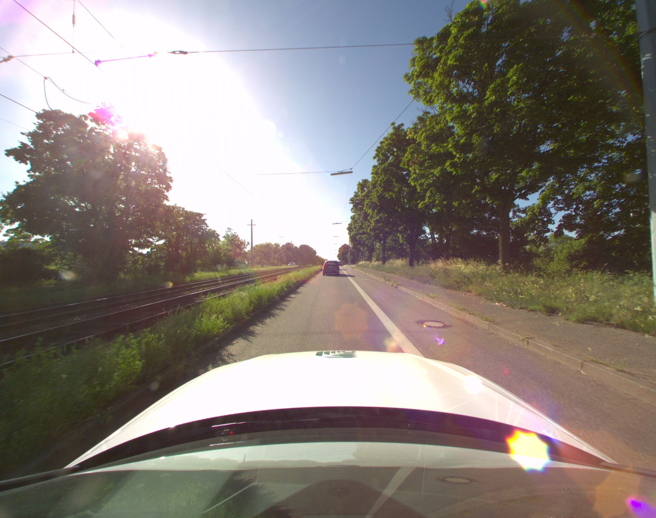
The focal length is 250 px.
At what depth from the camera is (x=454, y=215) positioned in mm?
17609

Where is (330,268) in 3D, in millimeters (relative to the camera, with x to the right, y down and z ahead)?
(-221, 1080, 23276)

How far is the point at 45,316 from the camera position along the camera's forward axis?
727 cm

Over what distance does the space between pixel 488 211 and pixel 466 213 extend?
78 centimetres

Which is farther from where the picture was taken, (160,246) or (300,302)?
(160,246)

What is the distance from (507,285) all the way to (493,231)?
1625 cm

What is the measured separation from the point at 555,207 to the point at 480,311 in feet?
29.1

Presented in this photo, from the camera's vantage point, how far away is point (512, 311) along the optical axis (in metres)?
6.12

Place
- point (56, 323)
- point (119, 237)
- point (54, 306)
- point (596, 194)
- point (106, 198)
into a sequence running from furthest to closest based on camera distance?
point (119, 237) > point (106, 198) > point (596, 194) > point (54, 306) > point (56, 323)

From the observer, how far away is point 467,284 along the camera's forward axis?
1023cm

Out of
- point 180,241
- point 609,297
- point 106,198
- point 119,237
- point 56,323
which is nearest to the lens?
point 609,297

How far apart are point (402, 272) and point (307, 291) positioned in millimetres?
8886

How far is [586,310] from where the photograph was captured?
202 inches

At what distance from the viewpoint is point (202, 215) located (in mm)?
38269

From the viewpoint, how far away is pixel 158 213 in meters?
20.5

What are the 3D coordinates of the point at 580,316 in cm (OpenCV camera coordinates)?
(525, 122, 520)

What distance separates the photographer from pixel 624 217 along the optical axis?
43.2ft

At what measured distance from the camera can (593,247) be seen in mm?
12700

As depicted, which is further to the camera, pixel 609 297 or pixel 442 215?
pixel 442 215

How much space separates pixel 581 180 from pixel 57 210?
31137 mm

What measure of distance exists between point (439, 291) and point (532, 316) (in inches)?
176

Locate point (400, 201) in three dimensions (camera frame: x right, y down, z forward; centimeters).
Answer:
(548, -443, 1981)

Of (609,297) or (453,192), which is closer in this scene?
(609,297)
